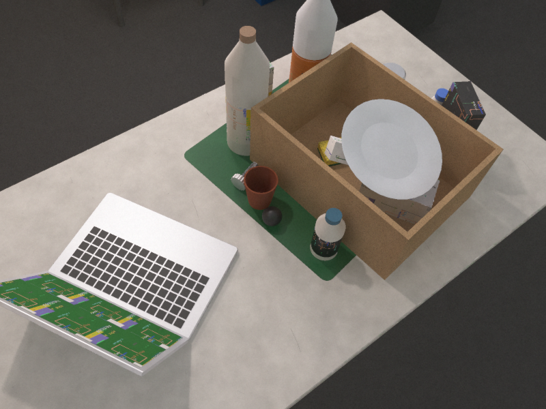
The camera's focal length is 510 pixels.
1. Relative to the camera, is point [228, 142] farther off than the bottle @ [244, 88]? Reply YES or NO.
YES
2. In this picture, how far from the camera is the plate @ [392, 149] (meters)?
1.013
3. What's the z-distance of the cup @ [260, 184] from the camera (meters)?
1.090
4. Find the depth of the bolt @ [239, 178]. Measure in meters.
1.080
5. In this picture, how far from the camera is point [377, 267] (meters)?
1.004
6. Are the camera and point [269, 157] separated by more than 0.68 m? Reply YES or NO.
YES
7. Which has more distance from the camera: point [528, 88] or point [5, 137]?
point [528, 88]
